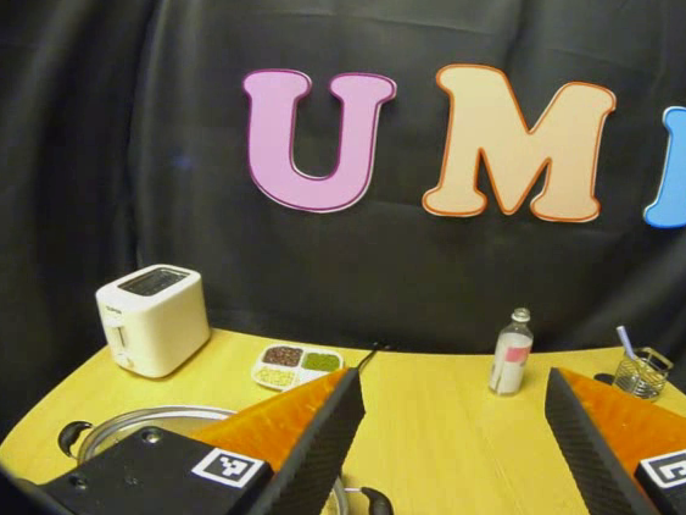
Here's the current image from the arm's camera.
I want to know how far the white toaster at (154, 320) is from the camera. Give it in mm.
=> The white toaster at (154, 320) sits about 588 mm away.
How far from the wooden table at (456, 488) is the point at (377, 425) (mm)?
=> Approximately 172 mm.
How much greater is the camera distance to the point at (205, 258) than to the wooden table at (456, 488) (mm)?
=> by 414 mm
i need the depth for the small divided tray at (295, 364)
Give it in mm.
=> Roughly 698 mm from the viewpoint.
Which one is deeper in the image, the point at (480, 212) or the little bottle at (512, 354)?
=> It would be the point at (480, 212).
